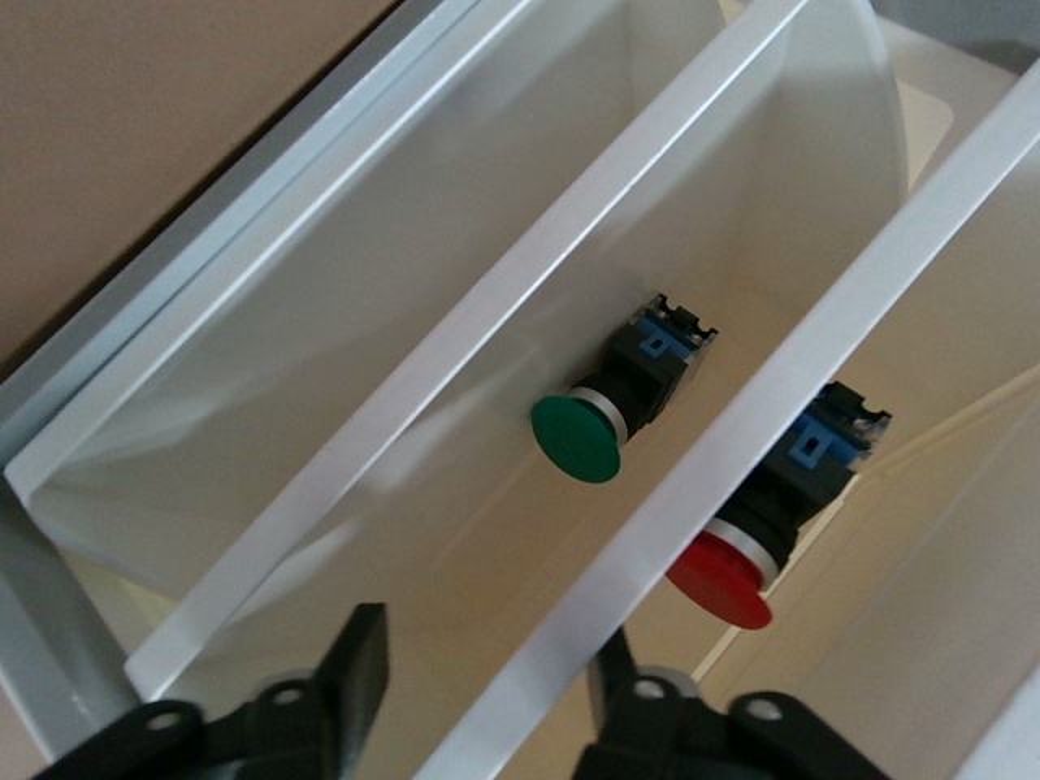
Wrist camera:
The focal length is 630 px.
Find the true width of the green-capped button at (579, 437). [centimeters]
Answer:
approx. 3.7cm
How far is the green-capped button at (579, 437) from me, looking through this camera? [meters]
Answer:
approx. 0.222m
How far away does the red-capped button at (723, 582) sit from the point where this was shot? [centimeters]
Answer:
approx. 19.0cm
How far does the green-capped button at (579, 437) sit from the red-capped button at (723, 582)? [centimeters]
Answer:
approx. 6.7cm
